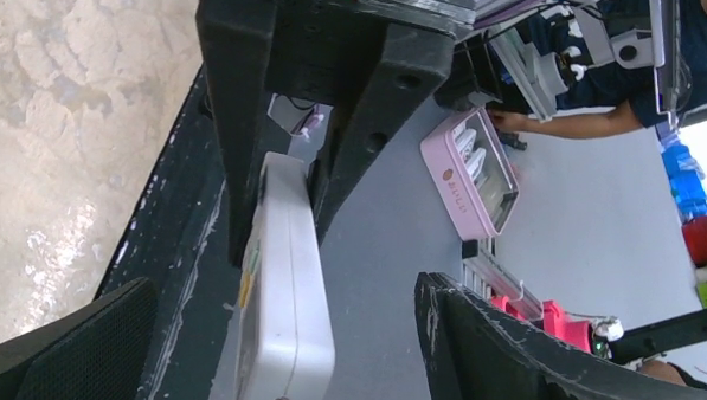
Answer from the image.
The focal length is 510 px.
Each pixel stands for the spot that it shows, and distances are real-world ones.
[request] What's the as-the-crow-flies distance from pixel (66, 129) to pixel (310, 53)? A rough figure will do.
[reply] About 28 cm apart.
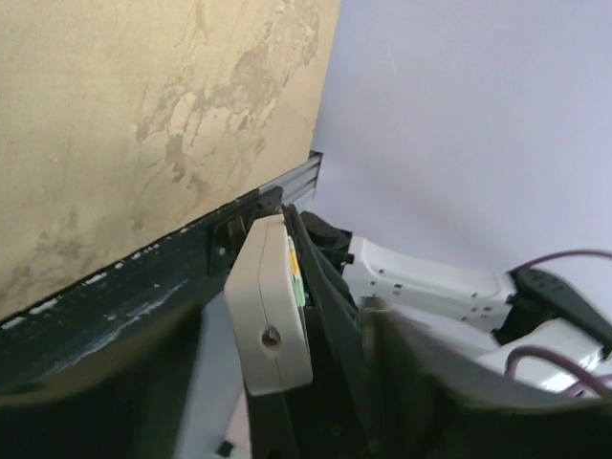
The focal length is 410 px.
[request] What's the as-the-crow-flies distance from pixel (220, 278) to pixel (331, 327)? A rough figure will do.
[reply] About 35 cm apart.
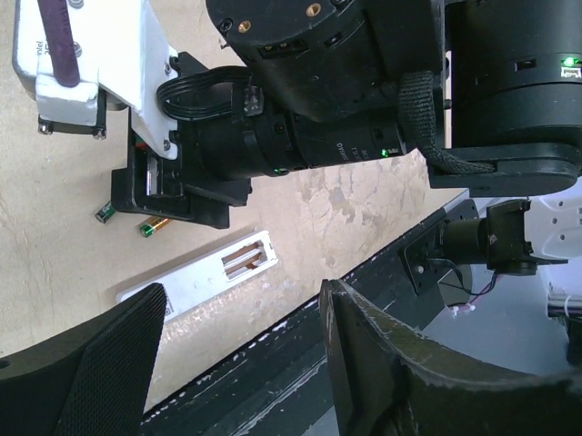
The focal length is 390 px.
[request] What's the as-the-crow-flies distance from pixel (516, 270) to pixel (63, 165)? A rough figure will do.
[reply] About 49 cm apart.
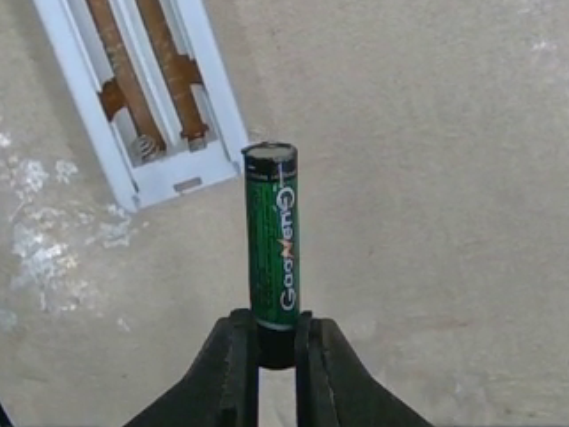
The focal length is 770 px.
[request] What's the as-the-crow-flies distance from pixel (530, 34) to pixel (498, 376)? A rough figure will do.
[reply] About 11 cm apart.
